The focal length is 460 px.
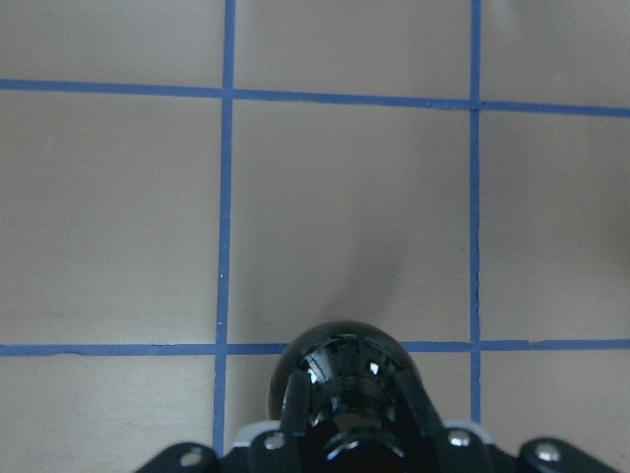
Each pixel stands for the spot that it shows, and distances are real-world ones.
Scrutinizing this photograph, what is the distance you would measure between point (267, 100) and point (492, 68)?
231 millimetres

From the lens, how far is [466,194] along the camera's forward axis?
45.2cm

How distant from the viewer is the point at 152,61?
16.93 inches

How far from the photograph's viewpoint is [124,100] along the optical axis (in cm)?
42.5

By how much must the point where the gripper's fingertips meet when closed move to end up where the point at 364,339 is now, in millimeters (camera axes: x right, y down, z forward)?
(9, -12, 45)

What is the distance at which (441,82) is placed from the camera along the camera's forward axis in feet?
1.50

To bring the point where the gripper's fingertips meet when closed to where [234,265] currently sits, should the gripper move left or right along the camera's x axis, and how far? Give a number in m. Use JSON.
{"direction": "left", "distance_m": 0.091}

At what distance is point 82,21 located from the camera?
426 millimetres

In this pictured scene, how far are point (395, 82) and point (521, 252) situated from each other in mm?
211

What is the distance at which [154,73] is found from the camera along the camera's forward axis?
42.9 cm

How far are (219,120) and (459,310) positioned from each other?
29.5 centimetres

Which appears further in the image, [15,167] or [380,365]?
[15,167]

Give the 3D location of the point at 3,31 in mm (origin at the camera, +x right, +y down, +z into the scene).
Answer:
(-293, -189, 418)

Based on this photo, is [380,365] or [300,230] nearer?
[380,365]

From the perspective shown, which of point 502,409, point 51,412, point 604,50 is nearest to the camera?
point 51,412

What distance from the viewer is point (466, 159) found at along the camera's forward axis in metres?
0.45

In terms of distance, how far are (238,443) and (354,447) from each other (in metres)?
0.03

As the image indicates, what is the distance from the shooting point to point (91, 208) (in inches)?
16.38

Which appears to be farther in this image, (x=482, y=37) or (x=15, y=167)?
(x=482, y=37)

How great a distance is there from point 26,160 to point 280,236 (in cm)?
24.1

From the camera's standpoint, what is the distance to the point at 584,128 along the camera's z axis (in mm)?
468

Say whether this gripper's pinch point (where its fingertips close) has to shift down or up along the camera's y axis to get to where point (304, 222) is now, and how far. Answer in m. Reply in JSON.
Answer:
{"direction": "up", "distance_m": 0.071}

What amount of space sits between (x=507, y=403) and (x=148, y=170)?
0.41m

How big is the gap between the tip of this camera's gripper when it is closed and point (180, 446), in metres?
0.07

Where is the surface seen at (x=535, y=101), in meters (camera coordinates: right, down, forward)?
(0.222, -0.138, 0.465)

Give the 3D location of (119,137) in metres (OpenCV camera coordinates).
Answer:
(-0.186, -0.091, 0.423)

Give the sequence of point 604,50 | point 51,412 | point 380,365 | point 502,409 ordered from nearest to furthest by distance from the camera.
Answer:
point 380,365 < point 51,412 < point 502,409 < point 604,50
